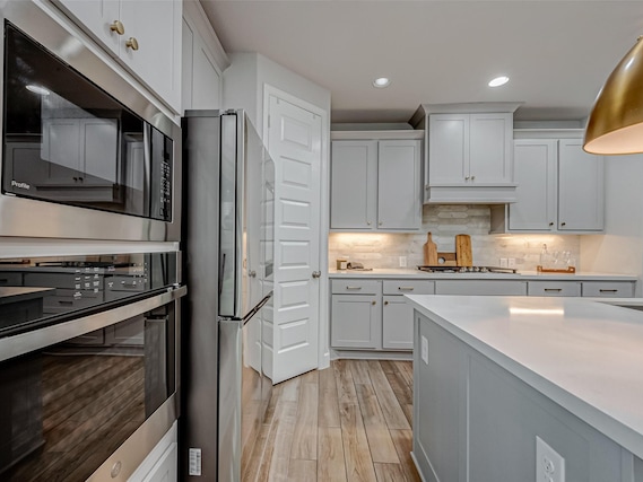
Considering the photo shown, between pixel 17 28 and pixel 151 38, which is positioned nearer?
pixel 17 28

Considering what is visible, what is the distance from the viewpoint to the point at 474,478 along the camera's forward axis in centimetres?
115

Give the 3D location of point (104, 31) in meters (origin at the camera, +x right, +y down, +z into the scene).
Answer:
(-0.48, -0.47, 0.75)

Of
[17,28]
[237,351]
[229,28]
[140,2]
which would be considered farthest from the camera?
[229,28]

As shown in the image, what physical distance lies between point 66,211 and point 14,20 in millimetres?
306

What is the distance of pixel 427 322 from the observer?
1.68 meters

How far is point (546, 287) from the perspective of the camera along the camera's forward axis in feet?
11.5

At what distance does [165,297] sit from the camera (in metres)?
1.03

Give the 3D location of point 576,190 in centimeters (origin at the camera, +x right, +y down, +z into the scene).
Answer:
(270, -54, 384)

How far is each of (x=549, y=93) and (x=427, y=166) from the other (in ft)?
4.24

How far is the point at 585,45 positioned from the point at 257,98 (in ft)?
8.18

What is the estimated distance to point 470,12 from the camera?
228 cm

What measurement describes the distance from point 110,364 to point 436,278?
3.17m

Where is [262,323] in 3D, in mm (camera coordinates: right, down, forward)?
(-316, 441, 1853)

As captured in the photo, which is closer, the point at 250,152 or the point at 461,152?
the point at 250,152

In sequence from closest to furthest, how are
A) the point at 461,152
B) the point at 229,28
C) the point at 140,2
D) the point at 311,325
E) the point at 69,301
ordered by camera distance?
the point at 69,301 < the point at 140,2 < the point at 229,28 < the point at 311,325 < the point at 461,152

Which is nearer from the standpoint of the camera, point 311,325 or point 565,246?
point 311,325

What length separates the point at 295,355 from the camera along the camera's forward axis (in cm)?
297

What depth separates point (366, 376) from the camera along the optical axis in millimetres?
3112

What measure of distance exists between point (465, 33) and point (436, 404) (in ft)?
7.97

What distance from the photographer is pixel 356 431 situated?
2.15 meters

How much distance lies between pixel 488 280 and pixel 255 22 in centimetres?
303

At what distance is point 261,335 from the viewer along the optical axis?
1761 millimetres
